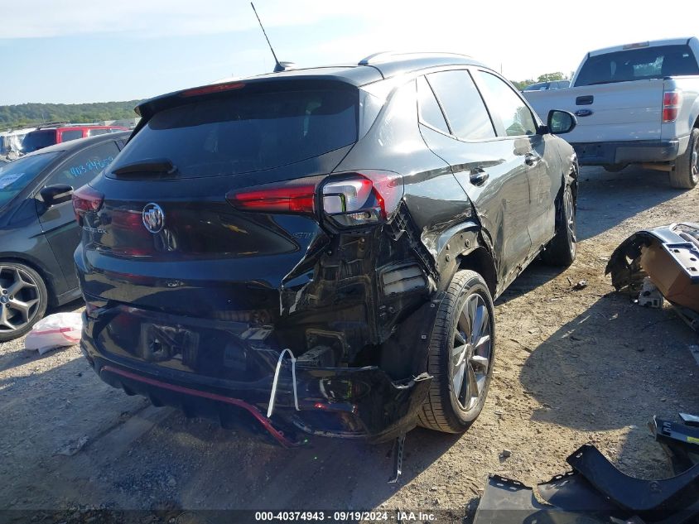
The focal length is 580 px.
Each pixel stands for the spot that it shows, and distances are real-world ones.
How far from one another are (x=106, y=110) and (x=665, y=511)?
79.5 meters

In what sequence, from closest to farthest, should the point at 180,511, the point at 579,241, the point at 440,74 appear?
1. the point at 180,511
2. the point at 440,74
3. the point at 579,241

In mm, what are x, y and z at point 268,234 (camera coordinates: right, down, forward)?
(-316, -107, 2256)

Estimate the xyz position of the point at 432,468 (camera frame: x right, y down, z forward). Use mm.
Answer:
(408, 1011, 2830)

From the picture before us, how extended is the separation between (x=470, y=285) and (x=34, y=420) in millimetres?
2840

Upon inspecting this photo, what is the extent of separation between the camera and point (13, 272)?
5065 mm

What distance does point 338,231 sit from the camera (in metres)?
2.23

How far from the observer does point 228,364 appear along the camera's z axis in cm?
237

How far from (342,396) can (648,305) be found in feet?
10.4

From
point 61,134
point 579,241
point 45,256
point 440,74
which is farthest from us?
point 61,134

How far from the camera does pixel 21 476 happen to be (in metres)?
3.08

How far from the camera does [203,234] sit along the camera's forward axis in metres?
2.38

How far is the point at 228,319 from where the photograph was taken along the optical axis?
2.31 meters

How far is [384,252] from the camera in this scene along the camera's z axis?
2.36 m

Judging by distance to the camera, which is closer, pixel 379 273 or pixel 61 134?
pixel 379 273

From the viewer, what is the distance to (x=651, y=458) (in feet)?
8.91

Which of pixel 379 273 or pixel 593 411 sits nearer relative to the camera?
pixel 379 273

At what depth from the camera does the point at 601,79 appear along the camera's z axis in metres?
9.36

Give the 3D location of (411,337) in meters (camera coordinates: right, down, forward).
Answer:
(0.27, 0.33, 2.52)

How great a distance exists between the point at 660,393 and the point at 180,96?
121 inches

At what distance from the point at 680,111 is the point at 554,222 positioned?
3.90 meters

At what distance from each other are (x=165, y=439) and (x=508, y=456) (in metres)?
1.88

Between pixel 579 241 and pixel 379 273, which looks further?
pixel 579 241
